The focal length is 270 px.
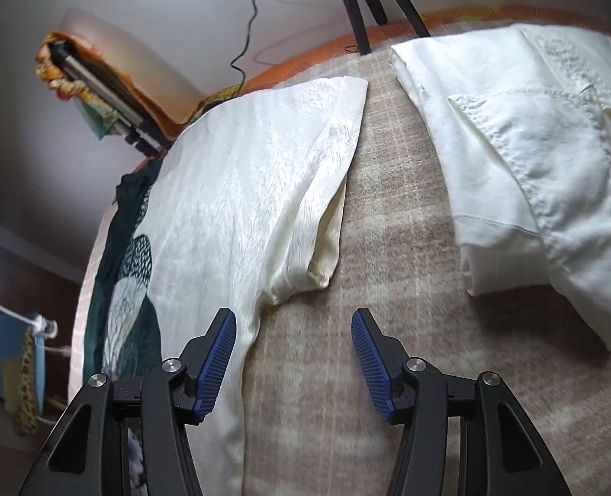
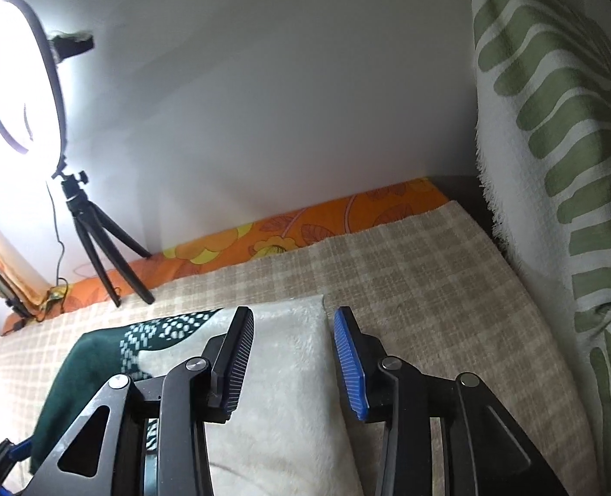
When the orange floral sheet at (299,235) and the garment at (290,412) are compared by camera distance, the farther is the orange floral sheet.
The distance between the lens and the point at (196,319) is 20.0 cm.
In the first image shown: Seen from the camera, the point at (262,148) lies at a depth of 21.9 cm.
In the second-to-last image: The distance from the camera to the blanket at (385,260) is 13.4 cm.
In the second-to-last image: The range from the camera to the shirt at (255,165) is 21.4 cm.
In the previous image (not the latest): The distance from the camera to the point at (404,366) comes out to 7.5 cm.
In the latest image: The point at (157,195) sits 31.8 cm from the camera.
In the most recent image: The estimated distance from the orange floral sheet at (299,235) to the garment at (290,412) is 23.9 cm.
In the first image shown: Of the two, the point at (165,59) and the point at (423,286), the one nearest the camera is the point at (423,286).
